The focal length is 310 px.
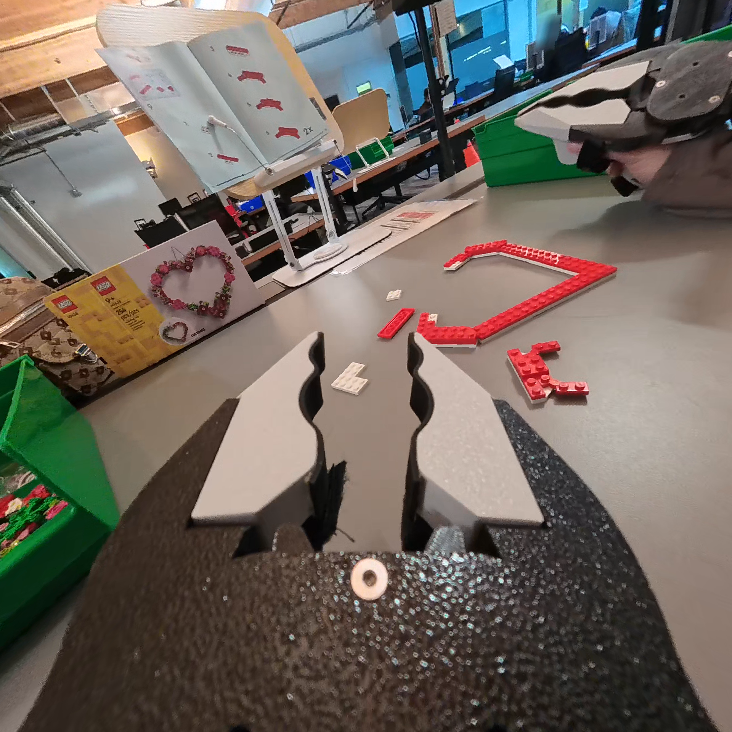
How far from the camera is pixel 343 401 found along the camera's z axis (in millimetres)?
255

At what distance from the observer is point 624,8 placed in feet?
13.647

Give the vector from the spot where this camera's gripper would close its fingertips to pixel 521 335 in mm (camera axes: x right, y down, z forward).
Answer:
(122, -9, 88)

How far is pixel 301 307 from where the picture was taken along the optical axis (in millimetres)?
453

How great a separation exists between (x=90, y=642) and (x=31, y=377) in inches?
15.28

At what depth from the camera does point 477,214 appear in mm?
497

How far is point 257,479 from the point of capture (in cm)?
7.0

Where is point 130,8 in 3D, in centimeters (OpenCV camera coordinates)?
(-28.5, -43.2, 37.1)

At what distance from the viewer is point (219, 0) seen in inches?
139.93

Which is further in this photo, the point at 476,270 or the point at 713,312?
the point at 476,270

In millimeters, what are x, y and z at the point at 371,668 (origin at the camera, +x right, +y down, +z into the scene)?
(1, 40, 41)

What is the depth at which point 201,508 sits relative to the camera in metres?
0.064

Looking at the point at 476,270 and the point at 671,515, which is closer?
the point at 671,515

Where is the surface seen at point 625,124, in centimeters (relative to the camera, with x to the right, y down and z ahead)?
(22.2, -20.7, 26.2)

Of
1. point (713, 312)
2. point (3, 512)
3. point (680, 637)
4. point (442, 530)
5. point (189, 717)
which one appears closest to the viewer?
point (189, 717)

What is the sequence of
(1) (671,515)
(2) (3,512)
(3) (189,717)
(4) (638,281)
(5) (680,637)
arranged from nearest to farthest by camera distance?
(3) (189,717)
(5) (680,637)
(1) (671,515)
(4) (638,281)
(2) (3,512)

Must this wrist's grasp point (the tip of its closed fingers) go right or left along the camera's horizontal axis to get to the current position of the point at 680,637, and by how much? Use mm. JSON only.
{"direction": "right", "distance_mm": 103}

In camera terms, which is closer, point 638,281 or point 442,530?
point 442,530

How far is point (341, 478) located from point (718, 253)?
0.327 m

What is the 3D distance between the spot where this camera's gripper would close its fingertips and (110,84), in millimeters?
7487

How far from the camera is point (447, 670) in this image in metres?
0.041

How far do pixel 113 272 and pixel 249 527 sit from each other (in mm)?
502

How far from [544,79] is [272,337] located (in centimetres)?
606.3

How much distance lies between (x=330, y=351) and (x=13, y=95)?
24.797 ft

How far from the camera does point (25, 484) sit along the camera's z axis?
30.3 cm

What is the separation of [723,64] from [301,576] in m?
0.428

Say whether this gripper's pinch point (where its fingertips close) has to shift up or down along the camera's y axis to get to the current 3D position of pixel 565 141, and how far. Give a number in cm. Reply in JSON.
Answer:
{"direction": "up", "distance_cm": 20.9}
